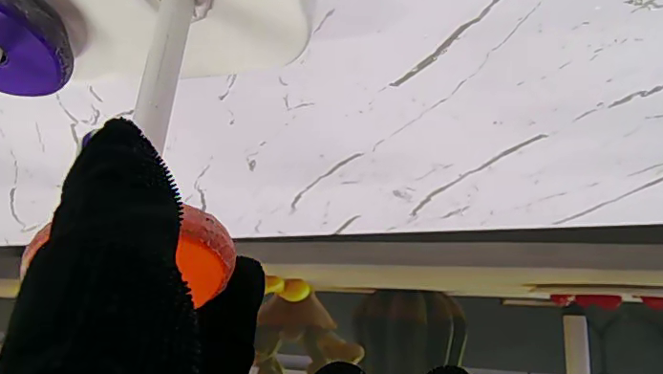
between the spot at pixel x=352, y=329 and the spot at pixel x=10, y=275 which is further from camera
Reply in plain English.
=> The farther one is the spot at pixel x=10, y=275.
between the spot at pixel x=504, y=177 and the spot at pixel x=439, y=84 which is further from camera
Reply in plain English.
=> The farther one is the spot at pixel x=504, y=177.
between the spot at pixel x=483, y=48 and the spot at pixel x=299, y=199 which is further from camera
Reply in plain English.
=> The farther one is the spot at pixel x=299, y=199.
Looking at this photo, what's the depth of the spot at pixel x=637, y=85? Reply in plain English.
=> About 9.3 inches.
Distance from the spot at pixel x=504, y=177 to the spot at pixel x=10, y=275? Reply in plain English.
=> Estimated: 32.0 inches.
